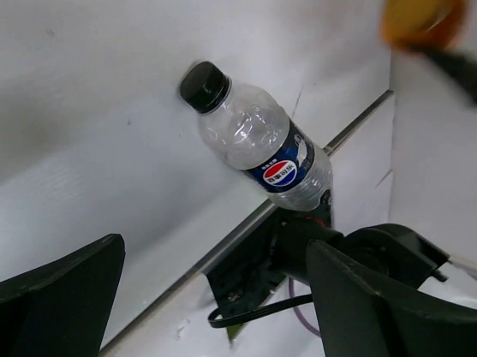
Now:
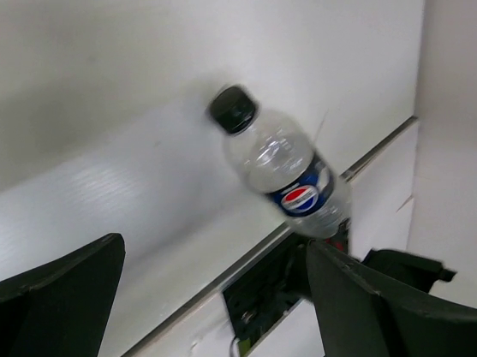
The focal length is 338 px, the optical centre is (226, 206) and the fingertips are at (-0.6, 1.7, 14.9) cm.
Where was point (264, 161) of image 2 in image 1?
[241, 138]
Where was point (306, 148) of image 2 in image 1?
[282, 121]
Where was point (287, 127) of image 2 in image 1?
[261, 101]
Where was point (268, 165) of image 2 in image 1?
[246, 141]
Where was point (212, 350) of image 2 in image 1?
[201, 333]
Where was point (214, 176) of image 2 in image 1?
[193, 158]
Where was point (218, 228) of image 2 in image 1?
[201, 209]
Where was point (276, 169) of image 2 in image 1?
[254, 144]
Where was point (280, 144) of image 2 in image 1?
[256, 119]
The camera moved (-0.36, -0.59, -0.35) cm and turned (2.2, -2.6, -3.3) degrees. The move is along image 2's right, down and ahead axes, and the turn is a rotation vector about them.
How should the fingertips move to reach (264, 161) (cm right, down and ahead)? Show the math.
Same point in image 1: (241, 138)
Lens distortion: small
Without the rotation = (241, 138) rotated by (-2.2, 2.6, 3.3) degrees = (260, 153)
Shift in y = 153 - 161 = -8 px, too small to triangulate
Depth by eye: about 23.7 cm
Right of the camera = (x - centre x) * depth / focal length = (264 - 226) * 23.7 / 338 = 2.7 cm
Down from the camera = (y - centre y) * depth / focal length = (161 - 206) * 23.7 / 338 = -3.2 cm
Offset = (right, down, depth) - fingertips = (2.7, -3.2, 23.7) - (-0.6, 1.7, 14.9) = (3.3, -4.9, 8.8) cm
Between the fingers? no
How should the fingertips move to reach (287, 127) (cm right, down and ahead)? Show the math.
Same point in image 1: (261, 101)
Lens distortion: small
Without the rotation = (261, 101) rotated by (-2.2, 2.6, 3.3) degrees = (282, 117)
Shift in y = 117 - 127 = -10 px
Pixels from centre = 117 - 206 = -89 px
Depth = (focal length * move down - pixels from centre * move ahead) / shift = (338 * (-0.59) - (-89) * (-0.35)) / (-10) = (-199.42 - 31.15) / (-10) = -230.57 / (-10) = 23.1 cm
Right of the camera = (x - centre x) * depth / focal length = (287 - 226) * 23.1 / 338 = 4.2 cm
Down from the camera = (y - centre y) * depth / focal length = (127 - 206) * 23.1 / 338 = -5.4 cm
Offset = (right, down, depth) - fingertips = (4.2, -5.4, 23.1) - (-0.6, 1.7, 14.9) = (4.8, -7.1, 8.2) cm
Between the fingers? no
